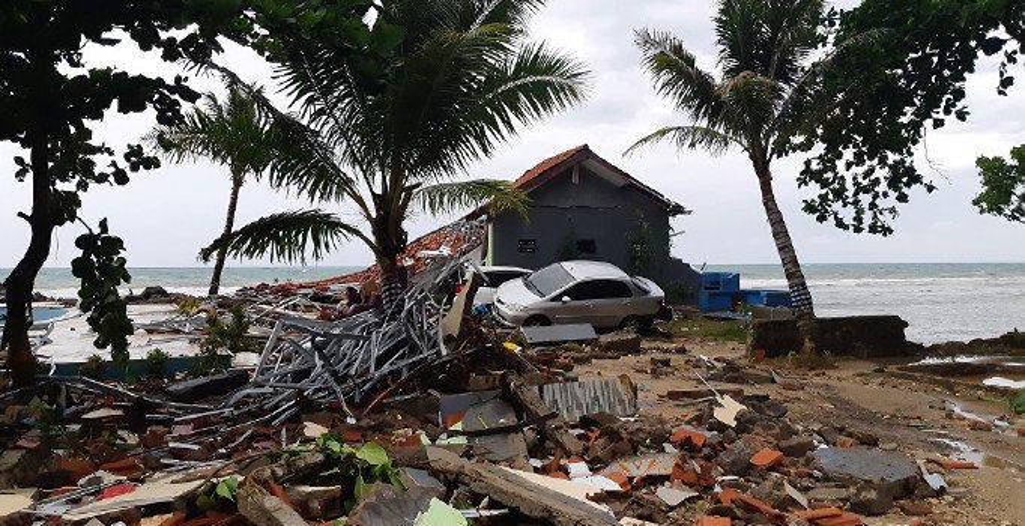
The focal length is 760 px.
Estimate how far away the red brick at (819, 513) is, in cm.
497.7
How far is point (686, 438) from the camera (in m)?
6.266
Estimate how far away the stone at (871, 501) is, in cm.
518.0
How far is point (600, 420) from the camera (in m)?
6.594
